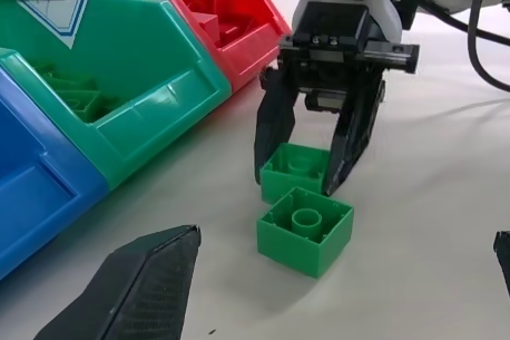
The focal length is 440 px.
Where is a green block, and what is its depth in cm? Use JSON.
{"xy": [304, 231], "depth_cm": 18.7}
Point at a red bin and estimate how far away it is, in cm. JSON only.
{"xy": [225, 7], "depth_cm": 37.3}
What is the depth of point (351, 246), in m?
0.21
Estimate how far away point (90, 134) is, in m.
0.19
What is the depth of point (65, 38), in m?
0.29
